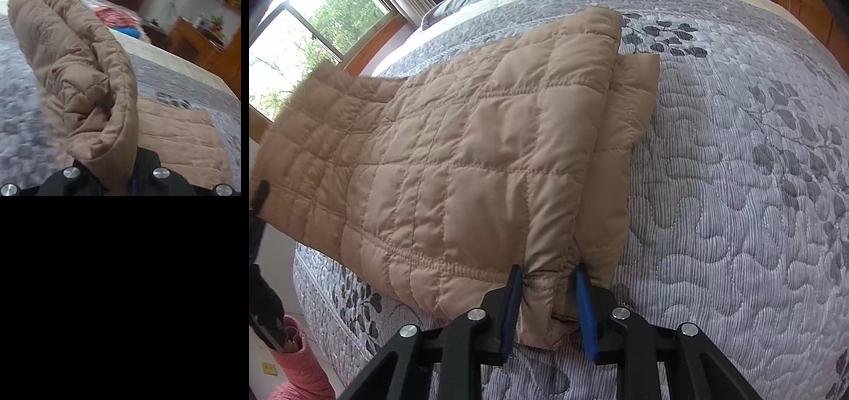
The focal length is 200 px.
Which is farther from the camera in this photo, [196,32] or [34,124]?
[196,32]

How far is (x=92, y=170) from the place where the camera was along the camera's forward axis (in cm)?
7.7

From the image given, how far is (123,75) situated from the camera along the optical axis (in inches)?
4.19

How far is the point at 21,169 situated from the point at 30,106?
11.3 centimetres

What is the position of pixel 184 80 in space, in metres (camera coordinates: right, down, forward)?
(0.230, -0.061, 0.703)

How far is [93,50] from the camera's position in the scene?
0.118 meters

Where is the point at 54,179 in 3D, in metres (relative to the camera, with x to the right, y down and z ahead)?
(-0.025, 0.032, 0.071)

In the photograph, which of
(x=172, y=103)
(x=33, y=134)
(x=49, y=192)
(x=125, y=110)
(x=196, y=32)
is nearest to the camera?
(x=49, y=192)

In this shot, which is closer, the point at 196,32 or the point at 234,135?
the point at 234,135

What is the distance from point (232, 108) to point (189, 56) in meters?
2.109

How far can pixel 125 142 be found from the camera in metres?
0.081

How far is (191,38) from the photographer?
2701 mm

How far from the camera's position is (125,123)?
8.6 cm

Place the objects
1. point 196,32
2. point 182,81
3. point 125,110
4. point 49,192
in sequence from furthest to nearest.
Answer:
point 196,32 → point 182,81 → point 125,110 → point 49,192

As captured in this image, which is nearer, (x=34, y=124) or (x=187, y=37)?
(x=34, y=124)

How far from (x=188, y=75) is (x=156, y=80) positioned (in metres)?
0.254

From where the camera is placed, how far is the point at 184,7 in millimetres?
2958

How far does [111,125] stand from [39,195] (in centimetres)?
4.1

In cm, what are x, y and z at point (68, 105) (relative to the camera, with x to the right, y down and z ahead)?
(-2.7, 0.4, 10.4)

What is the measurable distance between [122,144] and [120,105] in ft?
0.068

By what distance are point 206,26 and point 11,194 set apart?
11.594ft

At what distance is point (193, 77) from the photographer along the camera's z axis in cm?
78.6

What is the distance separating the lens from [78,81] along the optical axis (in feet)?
0.339
